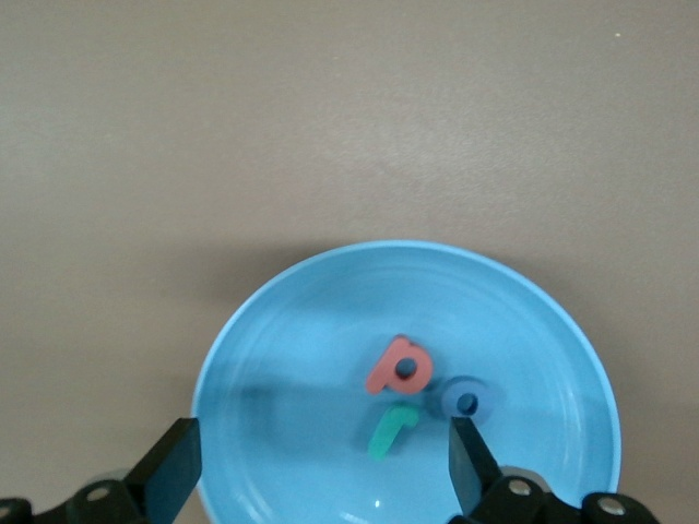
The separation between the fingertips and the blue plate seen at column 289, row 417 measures 5 cm.
